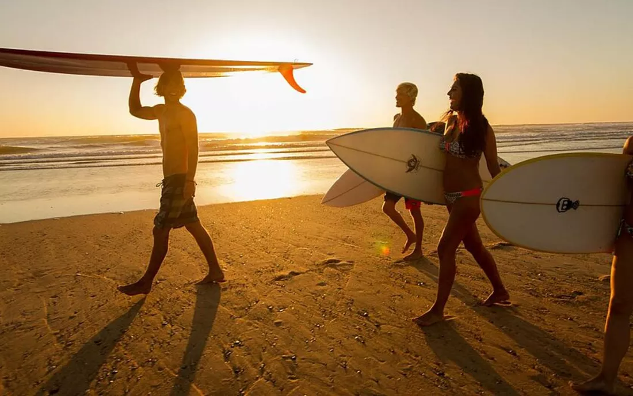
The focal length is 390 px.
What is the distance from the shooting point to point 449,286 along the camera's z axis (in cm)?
274

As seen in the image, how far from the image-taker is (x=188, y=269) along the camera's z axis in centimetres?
401

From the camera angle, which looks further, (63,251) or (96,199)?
(96,199)

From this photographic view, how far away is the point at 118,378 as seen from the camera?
7.40 feet

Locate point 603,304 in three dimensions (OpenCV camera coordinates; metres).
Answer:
(2.25, 0.84, 3.06)

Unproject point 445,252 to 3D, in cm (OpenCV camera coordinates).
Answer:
(89, 37, 268)

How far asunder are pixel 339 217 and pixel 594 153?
4.10m

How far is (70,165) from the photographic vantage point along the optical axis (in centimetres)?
1538

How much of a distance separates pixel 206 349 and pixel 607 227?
2568 mm

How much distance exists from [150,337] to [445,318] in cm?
212

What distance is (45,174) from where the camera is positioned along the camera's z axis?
12.6 meters

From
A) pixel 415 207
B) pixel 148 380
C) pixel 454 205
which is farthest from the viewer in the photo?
pixel 415 207

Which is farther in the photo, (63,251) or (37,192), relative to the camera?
(37,192)

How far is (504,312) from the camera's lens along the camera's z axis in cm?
298

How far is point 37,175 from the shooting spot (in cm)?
1232

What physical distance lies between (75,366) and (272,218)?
3859 millimetres

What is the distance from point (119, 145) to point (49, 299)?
29.7 metres

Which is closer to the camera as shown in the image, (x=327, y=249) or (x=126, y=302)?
(x=126, y=302)

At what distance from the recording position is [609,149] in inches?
675

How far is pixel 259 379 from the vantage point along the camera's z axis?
2223 millimetres

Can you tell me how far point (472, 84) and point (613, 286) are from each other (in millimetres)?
1428

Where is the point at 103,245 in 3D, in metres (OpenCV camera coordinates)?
(-2.65, 0.59, 4.86)

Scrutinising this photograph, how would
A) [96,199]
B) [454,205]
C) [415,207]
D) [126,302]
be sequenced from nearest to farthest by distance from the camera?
[454,205] < [126,302] < [415,207] < [96,199]
